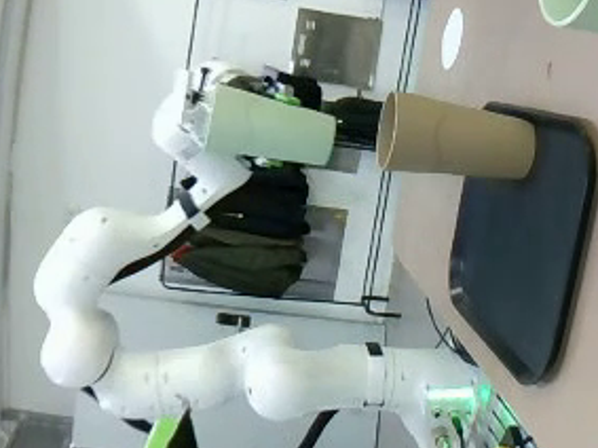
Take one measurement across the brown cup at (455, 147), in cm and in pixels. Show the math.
True span ~ 7.0 cm
Edge pixels: (453, 174), (459, 107)
Span in pixels = sqrt((459 - 453)**2 + (174 - 107)**2) = 67 px
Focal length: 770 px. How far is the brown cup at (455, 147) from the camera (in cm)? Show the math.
Distance from the camera = focal length * true span / span in pixels = 770 * 7.0 / 67 = 80.4 cm
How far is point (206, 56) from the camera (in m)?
4.379
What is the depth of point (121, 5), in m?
4.243
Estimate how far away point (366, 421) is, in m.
4.881
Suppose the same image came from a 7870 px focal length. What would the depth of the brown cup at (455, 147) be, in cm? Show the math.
Distance from the camera = focal length * true span / span in pixels = 7870 * 7.0 / 67 = 822.2 cm
